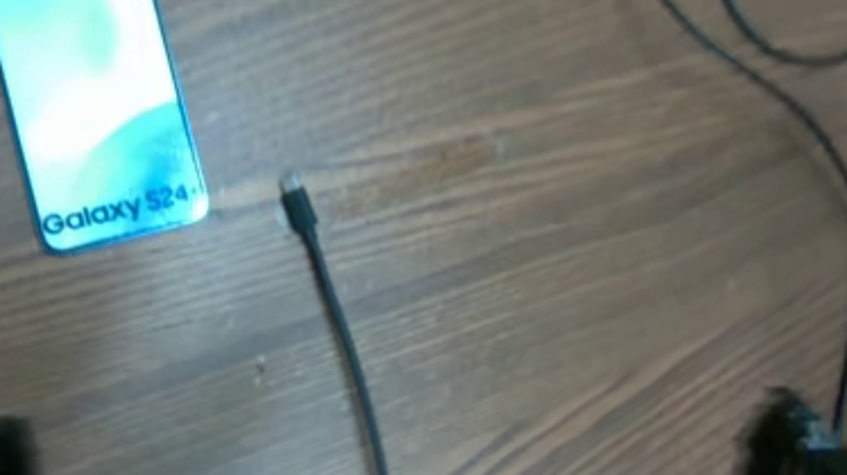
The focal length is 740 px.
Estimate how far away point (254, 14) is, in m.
0.368
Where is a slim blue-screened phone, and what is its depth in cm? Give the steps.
Position in the image: (87, 75)
Edges: (3, 90), (168, 49)
Span in pixels = sqrt((168 - 3)^2 + (90 - 49)^2) = 170 px
Actual span ≈ 7.4 cm
Depth = focal length * actual span / span in pixels = 740 * 7.4 / 170 = 32.2 cm
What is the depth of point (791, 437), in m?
0.087
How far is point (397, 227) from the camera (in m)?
0.380
